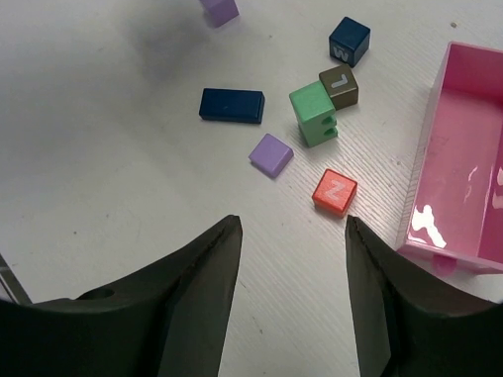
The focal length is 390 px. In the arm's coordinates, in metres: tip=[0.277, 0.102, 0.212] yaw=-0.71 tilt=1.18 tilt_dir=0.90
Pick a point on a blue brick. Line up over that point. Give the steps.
Blue brick: pixel (222, 105)
Where the gripper would land: (320, 268)
Error right in the picture ≈ -0.096 m
Error up in the picture ≈ 0.153 m
Picture right, in the arm's axes = (cos(yaw), sin(yaw)) = (cos(-0.71), sin(-0.71)) = (0.758, -0.652)
Picture up, in the arm's axes = (-sin(yaw), cos(yaw)) = (0.652, 0.758)
Move = error right × picture right + error up × picture up = -0.096 × (0.758, -0.652) + 0.153 × (0.652, 0.758) = (0.027, 0.179) m
Goal = tip + move = (0.277, 0.102) + (0.027, 0.179) = (0.304, 0.281) m
Distance to move = √(0.027² + 0.179²) = 0.181 m
Lined up before moving (within 0.02 m)? 0.181 ≥ 0.02, so no
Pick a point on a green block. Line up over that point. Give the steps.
Green block: pixel (314, 108)
Where the gripper would land: (320, 268)
Error right in the picture ≈ -0.003 m
Error up in the picture ≈ 0.123 m
Picture right, in the arm's axes = (cos(yaw), sin(yaw)) = (cos(-0.71), sin(-0.71)) = (0.758, -0.652)
Picture up, in the arm's axes = (-sin(yaw), cos(yaw)) = (0.652, 0.758)
Move = error right × picture right + error up × picture up = -0.003 × (0.758, -0.652) + 0.123 × (0.652, 0.758) = (0.078, 0.095) m
Goal = tip + move = (0.277, 0.102) + (0.078, 0.095) = (0.355, 0.197) m
Distance to move = √(0.078² + 0.095²) = 0.123 m
Lined up before moving (within 0.02 m)? 0.123 ≥ 0.02, so no
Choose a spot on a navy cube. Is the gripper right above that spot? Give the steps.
Navy cube: pixel (350, 41)
Where the gripper would land: (320, 268)
Error right in the picture ≈ 0.028 m
Error up in the picture ≈ 0.206 m
Picture right, in the arm's axes = (cos(yaw), sin(yaw)) = (cos(-0.71), sin(-0.71)) = (0.758, -0.652)
Picture up, in the arm's axes = (-sin(yaw), cos(yaw)) = (0.652, 0.758)
Move = error right × picture right + error up × picture up = 0.028 × (0.758, -0.652) + 0.206 × (0.652, 0.758) = (0.156, 0.138) m
Goal = tip + move = (0.277, 0.102) + (0.156, 0.138) = (0.433, 0.240) m
Distance to move = √(0.156² + 0.138²) = 0.208 m
Lined up (within 0.02 m)? 0.208 ≥ 0.02, so no
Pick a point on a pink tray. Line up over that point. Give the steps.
Pink tray: pixel (463, 201)
Where the gripper would land: (320, 268)
Error right in the picture ≈ 0.126 m
Error up in the picture ≈ 0.058 m
Picture right, in the arm's axes = (cos(yaw), sin(yaw)) = (cos(-0.71), sin(-0.71)) = (0.758, -0.652)
Picture up, in the arm's axes = (-sin(yaw), cos(yaw)) = (0.652, 0.758)
Move = error right × picture right + error up × picture up = 0.126 × (0.758, -0.652) + 0.058 × (0.652, 0.758) = (0.133, -0.038) m
Goal = tip + move = (0.277, 0.102) + (0.133, -0.038) = (0.410, 0.064) m
Distance to move = √(0.133² + (-0.038)²) = 0.138 m
Lined up before moving (within 0.02 m)? 0.138 ≥ 0.02, so no
